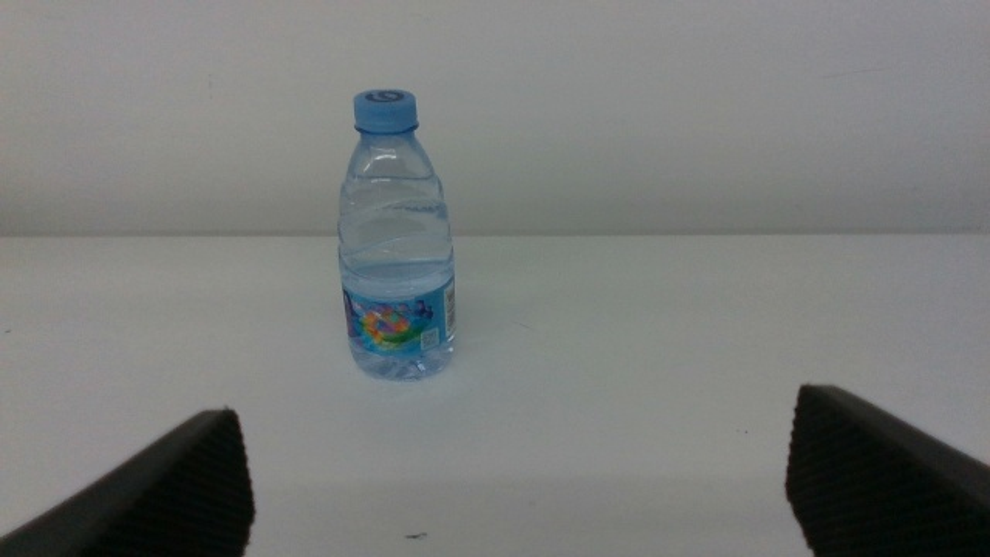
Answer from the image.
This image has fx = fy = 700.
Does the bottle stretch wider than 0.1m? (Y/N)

N

